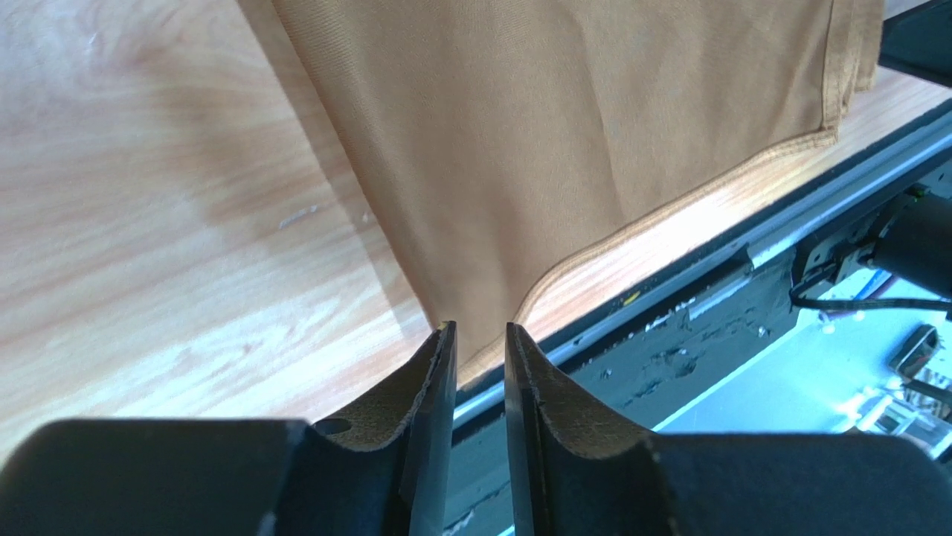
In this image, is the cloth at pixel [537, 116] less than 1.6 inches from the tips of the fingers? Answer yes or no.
No

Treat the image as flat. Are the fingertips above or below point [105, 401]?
Above

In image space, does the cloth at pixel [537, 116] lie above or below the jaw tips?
Above

